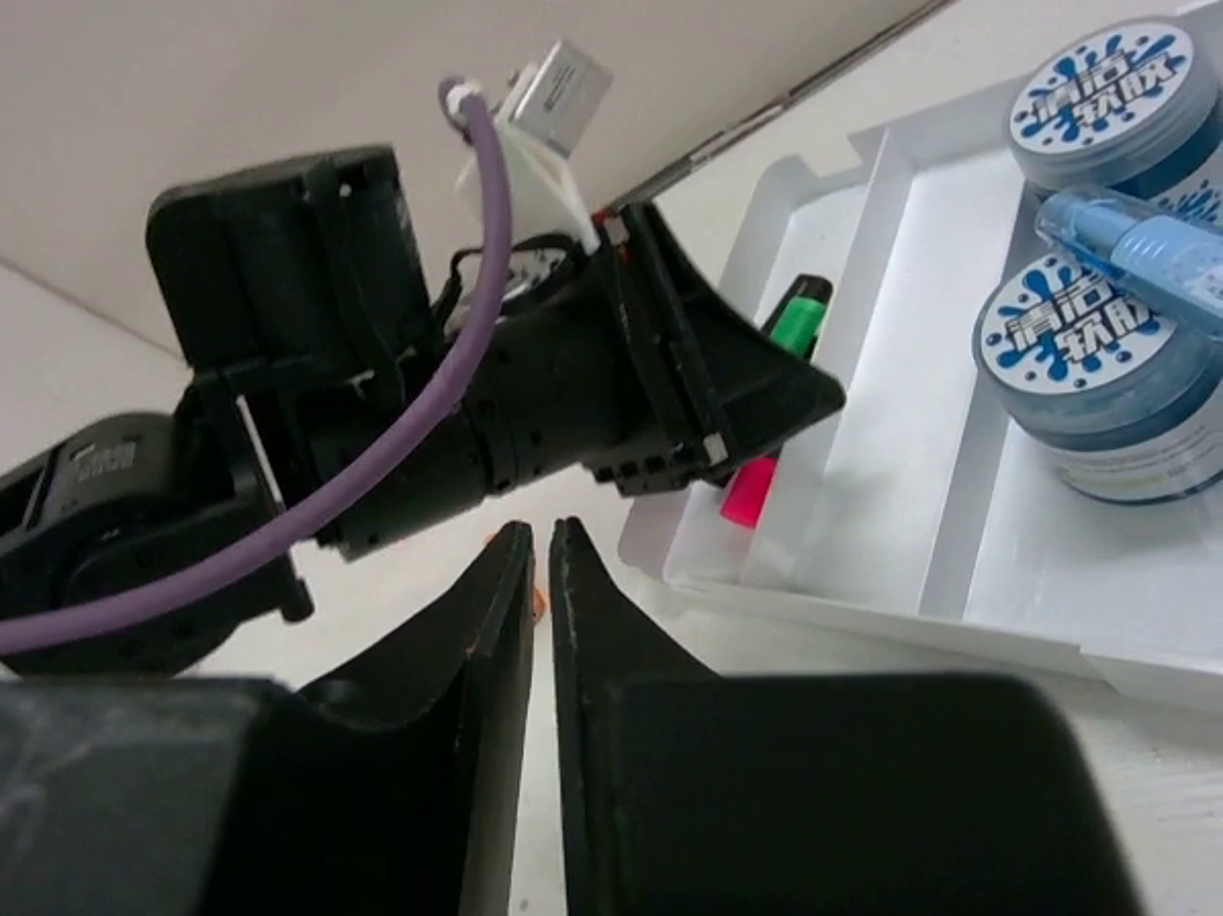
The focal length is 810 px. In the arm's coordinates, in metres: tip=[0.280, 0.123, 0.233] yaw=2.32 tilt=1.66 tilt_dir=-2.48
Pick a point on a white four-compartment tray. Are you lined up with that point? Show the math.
White four-compartment tray: pixel (917, 526)
Where the gripper would land if lowered straight down: (1024, 838)
Gap right in the picture ≈ 0.007 m (measured parallel to the ground, though from here the point appears left of the landing spot)
Gap up in the picture ≈ 0.119 m
Picture right, in the arm's axes = (cos(yaw), sin(yaw)) = (cos(2.32), sin(2.32)) = (-0.681, 0.732)
Picture up, in the arm's axes = (-sin(yaw), cos(yaw)) = (-0.732, -0.681)
Move = gap right × picture right + gap up × picture up = 0.007 × (-0.681, 0.732) + 0.119 × (-0.732, -0.681) = (-0.092, -0.076) m
New position = tip + move = (0.280, 0.123) + (-0.092, -0.076) = (0.188, 0.047) m
Distance to move = √((-0.092)² + (-0.076)²) = 0.119 m
Lined up (within 0.02 m)? 0.119 ≥ 0.02, so no
